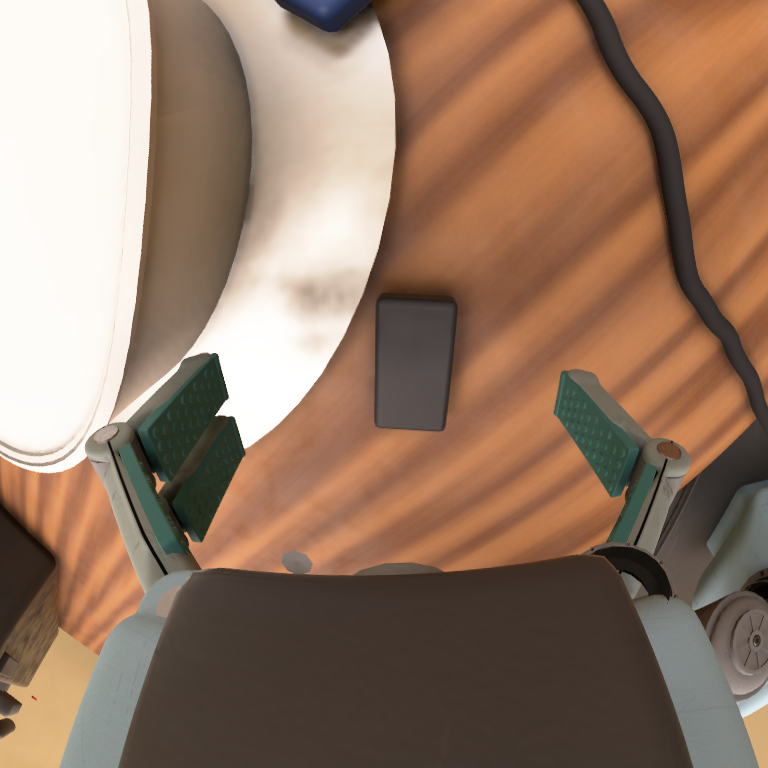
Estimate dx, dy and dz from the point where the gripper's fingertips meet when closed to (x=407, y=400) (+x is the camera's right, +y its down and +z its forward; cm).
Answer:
(0.7, 0.2, 4.2)

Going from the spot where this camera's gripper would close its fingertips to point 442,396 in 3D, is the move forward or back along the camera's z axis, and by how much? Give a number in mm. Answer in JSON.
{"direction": "forward", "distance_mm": 40}

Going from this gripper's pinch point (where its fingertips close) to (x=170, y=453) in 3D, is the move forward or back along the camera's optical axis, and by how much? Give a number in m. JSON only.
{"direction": "back", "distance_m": 0.041}

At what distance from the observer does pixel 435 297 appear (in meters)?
0.159

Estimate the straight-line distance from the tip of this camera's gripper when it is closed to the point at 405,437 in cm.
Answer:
7.2

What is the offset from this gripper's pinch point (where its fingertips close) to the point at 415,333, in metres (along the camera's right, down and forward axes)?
(0.010, -0.027, 0.027)

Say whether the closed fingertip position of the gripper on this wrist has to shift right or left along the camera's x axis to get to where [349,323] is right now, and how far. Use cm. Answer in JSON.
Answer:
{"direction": "left", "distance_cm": 1.9}

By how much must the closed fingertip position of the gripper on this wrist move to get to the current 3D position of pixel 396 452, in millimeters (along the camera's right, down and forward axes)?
(3, 32, 73)

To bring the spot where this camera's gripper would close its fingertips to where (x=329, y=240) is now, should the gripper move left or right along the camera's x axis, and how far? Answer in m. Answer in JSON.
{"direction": "left", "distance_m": 0.026}

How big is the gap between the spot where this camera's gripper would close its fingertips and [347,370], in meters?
0.059

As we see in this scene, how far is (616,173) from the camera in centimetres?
13.0

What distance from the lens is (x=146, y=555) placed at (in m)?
0.051

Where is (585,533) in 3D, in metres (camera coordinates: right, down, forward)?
(0.142, 0.105, 0.227)

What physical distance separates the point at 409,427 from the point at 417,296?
6.2 cm

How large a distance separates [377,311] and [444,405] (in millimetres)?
54

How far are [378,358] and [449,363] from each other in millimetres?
31

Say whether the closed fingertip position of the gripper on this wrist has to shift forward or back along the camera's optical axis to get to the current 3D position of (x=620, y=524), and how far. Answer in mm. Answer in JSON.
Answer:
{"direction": "back", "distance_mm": 68}

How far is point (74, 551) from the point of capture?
331 mm

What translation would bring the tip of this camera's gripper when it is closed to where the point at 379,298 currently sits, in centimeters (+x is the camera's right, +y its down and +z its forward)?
(-0.6, -4.1, 2.4)

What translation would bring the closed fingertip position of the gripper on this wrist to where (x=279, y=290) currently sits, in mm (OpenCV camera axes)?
(-50, -47, 27)
